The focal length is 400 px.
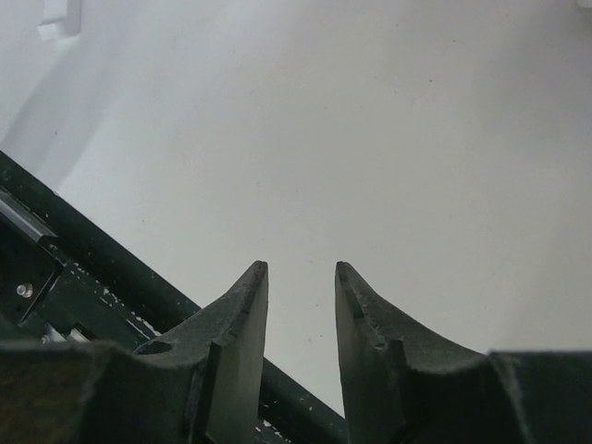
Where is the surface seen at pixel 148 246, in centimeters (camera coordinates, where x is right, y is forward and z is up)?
(-14.0, 38.3, -2.3)

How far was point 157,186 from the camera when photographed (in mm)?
391

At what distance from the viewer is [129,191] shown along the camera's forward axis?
39.6cm

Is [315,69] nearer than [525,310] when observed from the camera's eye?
No

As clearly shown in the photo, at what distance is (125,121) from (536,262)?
401 millimetres

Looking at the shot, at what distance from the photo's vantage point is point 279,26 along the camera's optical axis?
389 mm

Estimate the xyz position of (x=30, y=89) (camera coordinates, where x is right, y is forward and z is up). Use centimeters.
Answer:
(-29.0, 44.0, 14.5)

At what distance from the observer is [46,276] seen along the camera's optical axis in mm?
386

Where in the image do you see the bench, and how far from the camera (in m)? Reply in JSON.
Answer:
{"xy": [484, 139], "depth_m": 0.333}

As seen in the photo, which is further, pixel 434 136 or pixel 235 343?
pixel 434 136

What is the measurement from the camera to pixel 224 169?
1.241 ft

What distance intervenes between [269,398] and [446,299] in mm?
172

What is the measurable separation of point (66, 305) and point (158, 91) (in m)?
0.229

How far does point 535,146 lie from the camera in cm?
32.3

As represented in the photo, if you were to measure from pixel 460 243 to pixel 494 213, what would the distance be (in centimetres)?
3.8

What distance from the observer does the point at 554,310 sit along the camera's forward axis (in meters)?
0.303

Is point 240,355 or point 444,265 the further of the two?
point 444,265

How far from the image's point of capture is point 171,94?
1.319ft
